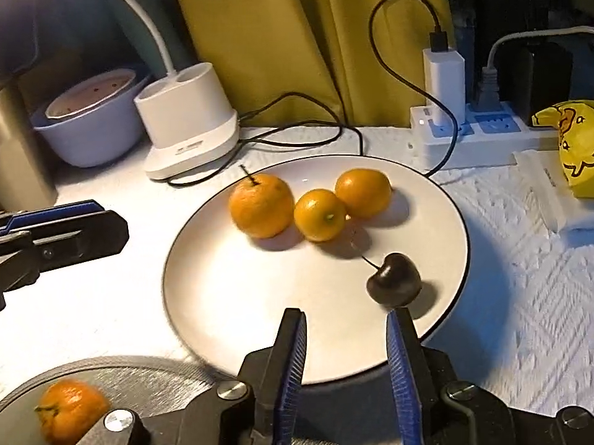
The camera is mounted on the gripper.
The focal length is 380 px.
The dark cherry is approximately 25 mm in width.
The plate located at [202, 309] and the dark cherry located at [393, 280] are 111 mm apart.
Looking through the camera, the plate is about 205 mm away.
Along the camera's viewing axis, the dark cherry is 190 mm out.
